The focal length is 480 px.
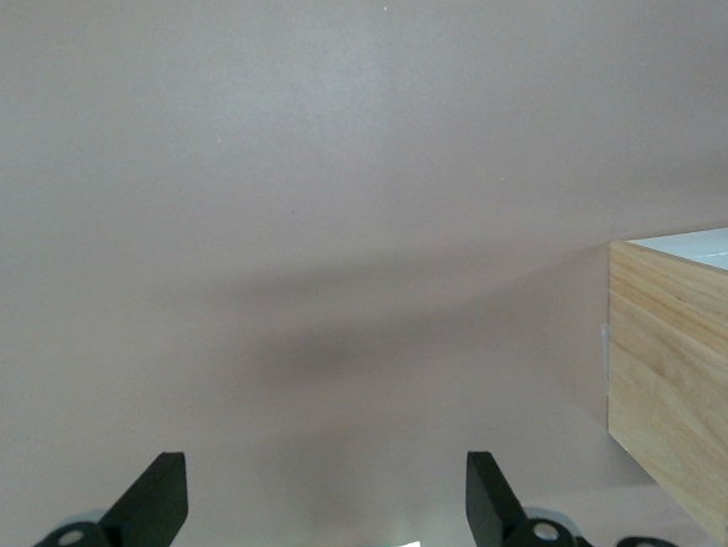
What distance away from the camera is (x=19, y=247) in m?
0.52

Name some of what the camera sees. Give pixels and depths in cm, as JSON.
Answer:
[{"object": "box", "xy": [679, 387], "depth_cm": 47.1}]

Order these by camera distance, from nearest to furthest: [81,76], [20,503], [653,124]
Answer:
[81,76] → [653,124] → [20,503]

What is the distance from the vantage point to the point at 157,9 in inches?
18.67

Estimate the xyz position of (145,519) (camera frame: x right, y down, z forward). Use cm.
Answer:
(-5.7, 6.4, 12.0)

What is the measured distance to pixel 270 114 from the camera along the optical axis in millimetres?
503

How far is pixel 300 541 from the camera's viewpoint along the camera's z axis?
63.1 cm

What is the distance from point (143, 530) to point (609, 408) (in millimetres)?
626

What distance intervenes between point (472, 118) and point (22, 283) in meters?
0.54

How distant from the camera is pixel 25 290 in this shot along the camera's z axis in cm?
53.5

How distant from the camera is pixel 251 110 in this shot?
502 mm

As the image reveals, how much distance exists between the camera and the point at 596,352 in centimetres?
59.1

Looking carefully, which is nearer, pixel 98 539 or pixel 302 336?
pixel 98 539

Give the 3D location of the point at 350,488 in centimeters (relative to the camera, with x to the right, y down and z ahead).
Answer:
(-1.8, 28.2, 61.7)

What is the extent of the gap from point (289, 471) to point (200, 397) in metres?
0.15

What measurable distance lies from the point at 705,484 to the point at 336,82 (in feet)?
1.76

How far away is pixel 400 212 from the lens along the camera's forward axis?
0.54 metres

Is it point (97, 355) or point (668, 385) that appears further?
point (97, 355)
